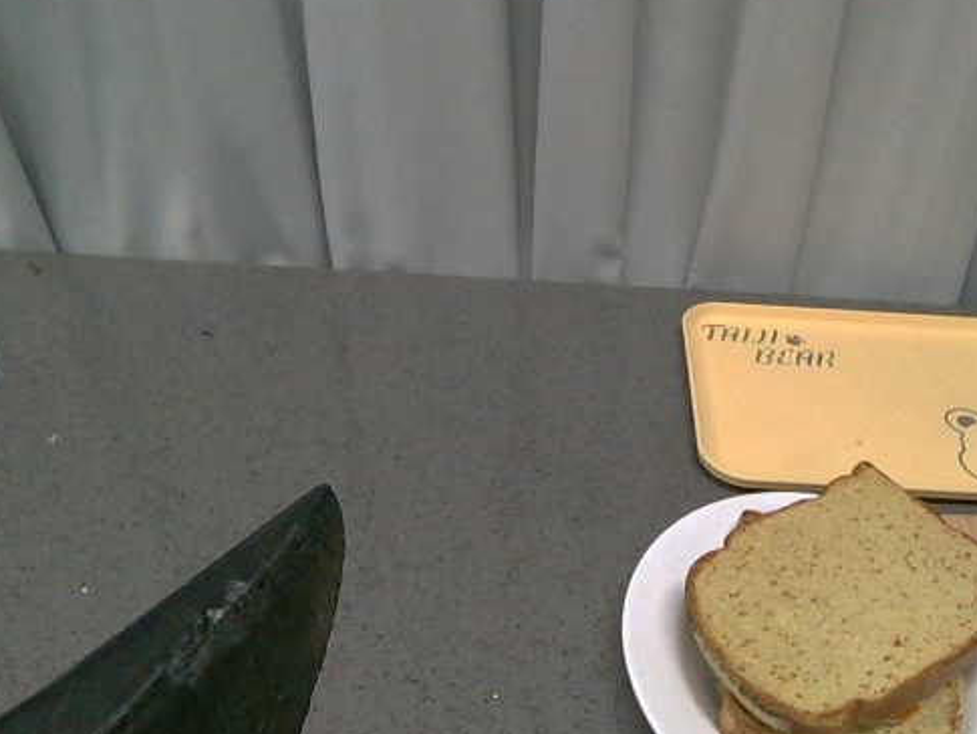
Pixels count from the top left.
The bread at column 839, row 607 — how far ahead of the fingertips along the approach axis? 18.0 centimetres.
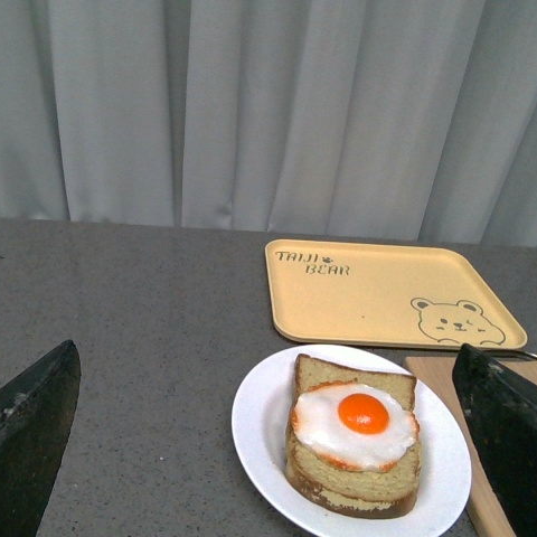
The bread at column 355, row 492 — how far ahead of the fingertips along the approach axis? 12.4 centimetres.
